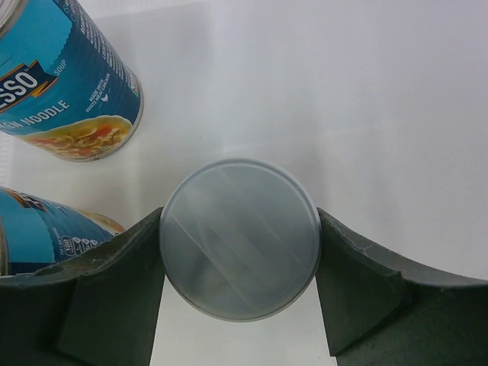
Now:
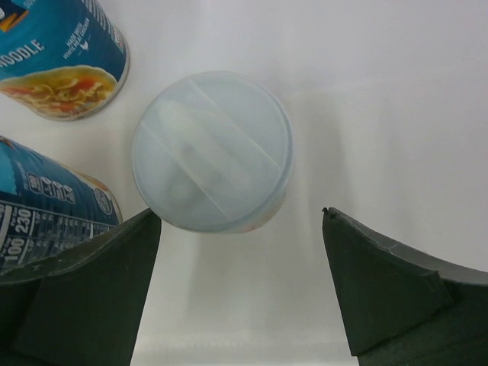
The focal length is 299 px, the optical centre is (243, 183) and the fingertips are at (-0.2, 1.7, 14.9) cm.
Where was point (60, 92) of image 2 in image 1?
[80, 140]
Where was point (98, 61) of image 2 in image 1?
[116, 109]
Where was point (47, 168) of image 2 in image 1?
[74, 224]
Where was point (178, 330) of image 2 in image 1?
out of view
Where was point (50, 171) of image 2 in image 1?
[77, 227]
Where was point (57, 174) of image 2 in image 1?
[83, 228]
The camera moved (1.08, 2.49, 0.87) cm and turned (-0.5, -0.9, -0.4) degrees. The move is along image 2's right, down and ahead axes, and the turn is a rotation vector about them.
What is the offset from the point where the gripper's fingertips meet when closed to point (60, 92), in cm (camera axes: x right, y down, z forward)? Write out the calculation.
Same point in image 1: (80, 140)
Lens distortion: small
With the camera's turn undone = (80, 140) rotated by (0.5, 0.9, 0.4) degrees = (86, 137)
Shift in y = 137 - 92 = 45 px
Pixels from centre = 137 - 183 = -46 px
Depth = (focal length * move down - pixels from centre * move ahead) / shift = (299 * 2.49 - (-46) * 0.87) / 45 = (744.51 - (-40.02)) / 45 = 784.53 / 45 = 17.4 cm
Right of the camera ≈ -10.8 cm
Down from the camera ≈ -5.4 cm
Offset = (right, down, depth) - fingertips = (-10.8, -5.4, 17.4) - (-0.2, 1.7, 14.9) = (-10.6, -7.1, 2.5) cm
Would the fingertips close on that exact spot? no
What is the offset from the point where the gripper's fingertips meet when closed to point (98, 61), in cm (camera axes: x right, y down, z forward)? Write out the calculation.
Same point in image 1: (116, 109)
Lens distortion: small
With the camera's turn undone = (116, 109) rotated by (0.5, 0.9, 0.4) degrees = (122, 106)
Shift in y = 106 - 61 = 45 px
Pixels from centre = 106 - 183 = -77 px
Depth = (focal length * move down - pixels from centre * move ahead) / shift = (299 * 2.49 - (-77) * 0.87) / 45 = (744.51 - (-66.99)) / 45 = 811.5 / 45 = 18.0 cm
Right of the camera ≈ -8.9 cm
Down from the camera ≈ -7.5 cm
Offset = (right, down, depth) - fingertips = (-8.9, -7.5, 18.0) - (-0.2, 1.7, 14.9) = (-8.7, -9.2, 3.1) cm
Would the fingertips close on that exact spot? no
